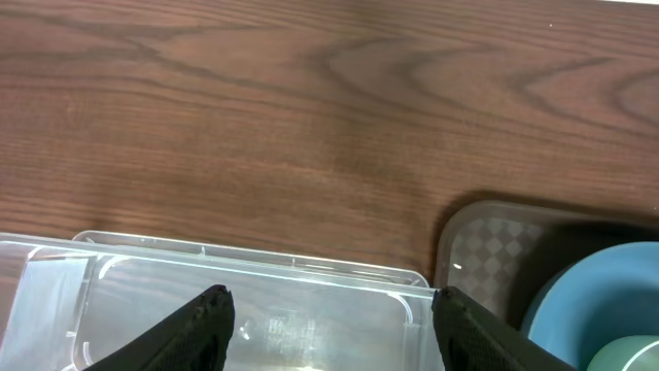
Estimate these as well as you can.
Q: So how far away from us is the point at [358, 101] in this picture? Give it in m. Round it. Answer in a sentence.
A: The point at [358, 101] has a depth from the camera of 0.33 meters.
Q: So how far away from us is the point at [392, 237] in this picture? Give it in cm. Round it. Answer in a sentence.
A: The distance between the lens and the point at [392, 237] is 30 centimeters.
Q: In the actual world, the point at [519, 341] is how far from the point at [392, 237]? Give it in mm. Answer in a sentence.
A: The 3D distance between the point at [519, 341] and the point at [392, 237] comes to 244 millimeters.
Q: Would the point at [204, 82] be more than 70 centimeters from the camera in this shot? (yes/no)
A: No
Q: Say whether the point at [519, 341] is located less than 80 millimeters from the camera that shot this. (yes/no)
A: Yes
